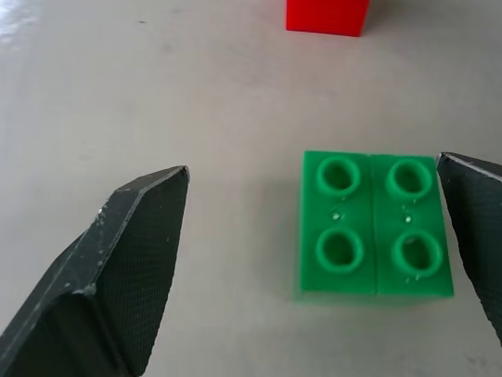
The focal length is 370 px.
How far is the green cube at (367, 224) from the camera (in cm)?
8.5
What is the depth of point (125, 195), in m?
0.072
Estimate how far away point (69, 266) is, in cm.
5.9
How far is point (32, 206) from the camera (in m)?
0.117
